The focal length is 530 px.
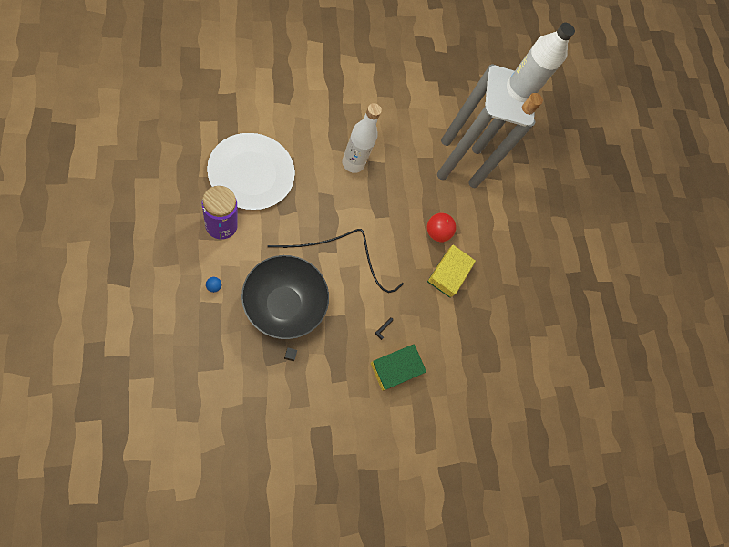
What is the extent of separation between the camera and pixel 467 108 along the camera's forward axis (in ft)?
4.217

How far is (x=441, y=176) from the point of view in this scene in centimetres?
139.1

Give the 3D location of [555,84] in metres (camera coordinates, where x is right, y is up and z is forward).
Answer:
(0.575, 0.570, 1.597)

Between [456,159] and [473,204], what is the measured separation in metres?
0.149

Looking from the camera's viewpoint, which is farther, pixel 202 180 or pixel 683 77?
pixel 683 77

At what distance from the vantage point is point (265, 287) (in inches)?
47.33

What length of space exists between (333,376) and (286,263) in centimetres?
27.5

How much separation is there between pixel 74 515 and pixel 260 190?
77.0 cm

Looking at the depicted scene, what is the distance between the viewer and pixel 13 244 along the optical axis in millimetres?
1121

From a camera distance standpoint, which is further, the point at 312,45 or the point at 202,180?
the point at 312,45

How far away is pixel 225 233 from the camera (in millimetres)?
1191

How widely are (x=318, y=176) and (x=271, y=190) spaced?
12.7 cm

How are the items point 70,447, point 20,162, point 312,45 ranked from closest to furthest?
point 70,447 → point 20,162 → point 312,45

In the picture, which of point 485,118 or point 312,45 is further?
point 312,45

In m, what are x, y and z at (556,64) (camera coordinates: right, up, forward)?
(0.379, 0.413, 1.046)

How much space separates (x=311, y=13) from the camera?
1.478 metres

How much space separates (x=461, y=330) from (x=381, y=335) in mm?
205

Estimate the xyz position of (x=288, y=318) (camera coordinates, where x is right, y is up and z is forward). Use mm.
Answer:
(-172, -102, 1197)

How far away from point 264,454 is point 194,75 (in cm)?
93.5

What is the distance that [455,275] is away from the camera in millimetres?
1285

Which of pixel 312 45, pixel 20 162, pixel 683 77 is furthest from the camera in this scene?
pixel 683 77

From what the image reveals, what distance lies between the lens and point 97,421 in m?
1.054

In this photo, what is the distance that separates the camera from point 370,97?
1436 millimetres
